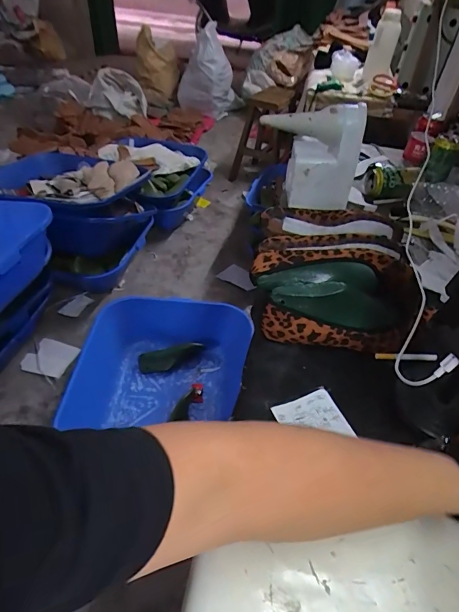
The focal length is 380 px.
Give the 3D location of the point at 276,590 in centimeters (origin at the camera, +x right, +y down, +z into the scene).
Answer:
(3.9, 24.0, 32.2)

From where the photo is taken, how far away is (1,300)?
940 millimetres

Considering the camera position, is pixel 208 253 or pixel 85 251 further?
pixel 208 253

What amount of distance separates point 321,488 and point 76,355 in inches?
49.30

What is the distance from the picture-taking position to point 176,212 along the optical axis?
1.873m

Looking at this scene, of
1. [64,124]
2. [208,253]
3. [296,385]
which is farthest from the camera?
[64,124]

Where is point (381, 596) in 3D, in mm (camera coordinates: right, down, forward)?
(129, 247, 325)

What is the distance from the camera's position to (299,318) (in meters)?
0.502

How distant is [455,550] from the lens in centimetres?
35.2

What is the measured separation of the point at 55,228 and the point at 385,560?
4.179 feet

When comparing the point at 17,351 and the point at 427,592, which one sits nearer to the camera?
the point at 427,592

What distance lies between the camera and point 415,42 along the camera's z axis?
4.569 ft

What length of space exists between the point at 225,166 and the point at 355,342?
221.1 cm

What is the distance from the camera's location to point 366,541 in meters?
0.354

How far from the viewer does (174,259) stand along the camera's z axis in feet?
5.897

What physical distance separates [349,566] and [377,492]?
0.334ft

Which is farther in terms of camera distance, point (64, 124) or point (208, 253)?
point (64, 124)

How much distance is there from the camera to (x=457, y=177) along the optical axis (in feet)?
3.056

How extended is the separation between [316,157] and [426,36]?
1.080 m

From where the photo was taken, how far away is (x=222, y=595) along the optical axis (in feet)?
1.043

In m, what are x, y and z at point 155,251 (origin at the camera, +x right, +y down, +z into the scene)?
(-0.339, -0.249, 1.745)

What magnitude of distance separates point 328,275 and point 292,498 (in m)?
0.349

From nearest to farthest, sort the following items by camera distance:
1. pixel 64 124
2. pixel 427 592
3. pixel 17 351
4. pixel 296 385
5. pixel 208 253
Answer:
pixel 427 592 → pixel 296 385 → pixel 17 351 → pixel 208 253 → pixel 64 124
